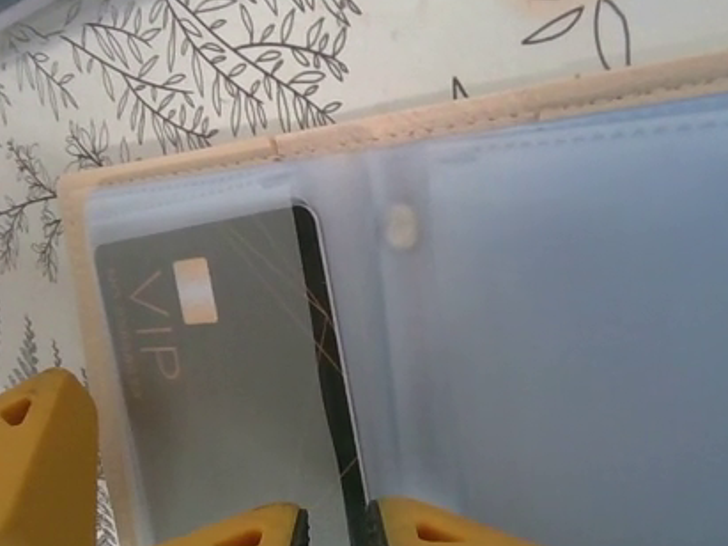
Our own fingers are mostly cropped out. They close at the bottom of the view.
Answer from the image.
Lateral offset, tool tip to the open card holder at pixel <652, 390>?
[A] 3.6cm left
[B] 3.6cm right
B
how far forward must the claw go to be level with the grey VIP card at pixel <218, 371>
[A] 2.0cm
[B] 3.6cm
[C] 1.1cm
B
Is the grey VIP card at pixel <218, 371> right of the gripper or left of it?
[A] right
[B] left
B
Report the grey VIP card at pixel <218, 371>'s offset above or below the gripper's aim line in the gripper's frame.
0.2cm up
